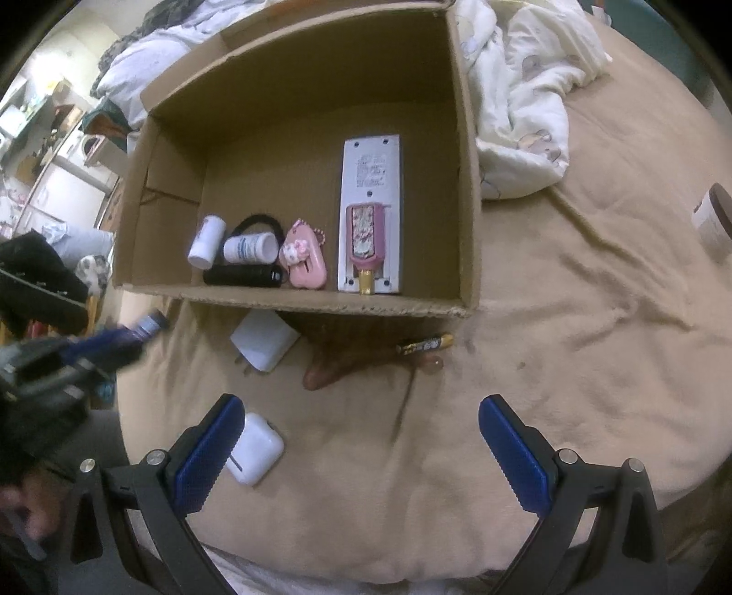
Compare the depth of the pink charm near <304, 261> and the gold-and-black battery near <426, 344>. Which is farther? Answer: The pink charm
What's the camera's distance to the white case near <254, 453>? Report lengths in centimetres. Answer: Around 18.1 cm
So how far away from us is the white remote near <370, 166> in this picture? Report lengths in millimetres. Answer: Around 185 mm
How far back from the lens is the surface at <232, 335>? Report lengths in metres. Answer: Around 0.209 m
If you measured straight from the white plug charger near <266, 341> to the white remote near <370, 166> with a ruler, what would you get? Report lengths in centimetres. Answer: Around 14.9 cm
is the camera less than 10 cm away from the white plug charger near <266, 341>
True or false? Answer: False
